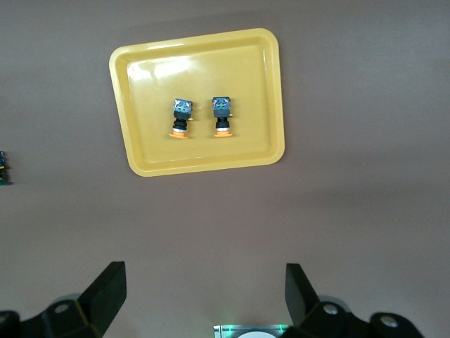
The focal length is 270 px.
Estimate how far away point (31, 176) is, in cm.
62.6
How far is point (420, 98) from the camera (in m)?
0.55
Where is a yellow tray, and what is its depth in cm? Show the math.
Location: (253, 70)
Opposite edges: (119, 115), (281, 94)
Size in the image = sqrt((281 - 119)**2 + (115 - 94)**2) = 163 px
Actual size ~ 33.3 cm
Distance = focal length * actual size / size in the image = 270 * 33.3 / 163 = 55.2 cm
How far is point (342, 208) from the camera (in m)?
0.61
